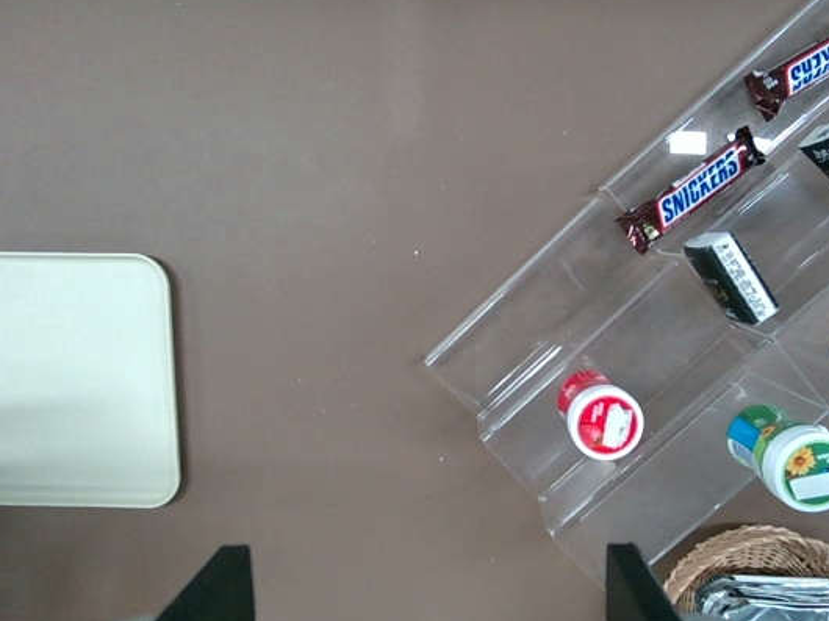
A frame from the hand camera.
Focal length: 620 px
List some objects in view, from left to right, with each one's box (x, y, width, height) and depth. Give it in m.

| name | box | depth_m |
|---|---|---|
| red and white jar | [558, 369, 86, 91] | 0.404 |
| chocolate bar | [616, 127, 149, 126] | 0.510 |
| chocolate bar | [684, 232, 95, 93] | 0.433 |

